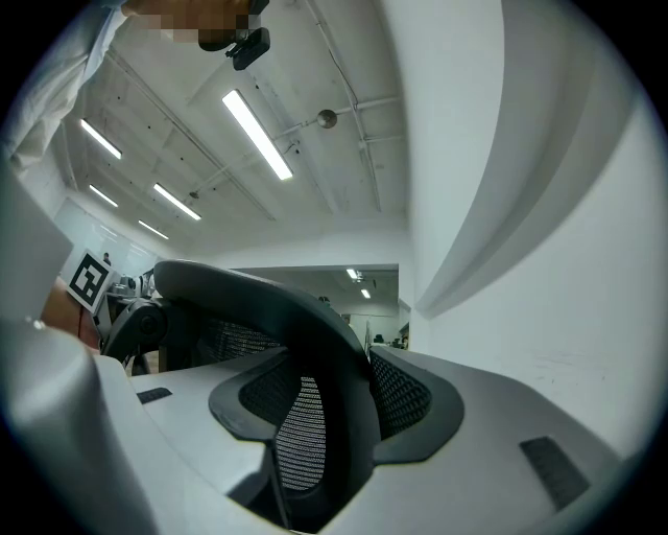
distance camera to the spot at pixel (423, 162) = 2.8 ft.
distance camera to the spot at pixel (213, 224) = 14.1 ft.
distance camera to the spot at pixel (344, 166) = 6.9 ft.
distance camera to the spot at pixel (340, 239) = 8.9 ft.
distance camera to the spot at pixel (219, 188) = 9.5 ft.
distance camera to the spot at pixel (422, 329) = 5.2 ft.
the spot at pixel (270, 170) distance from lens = 7.8 ft.
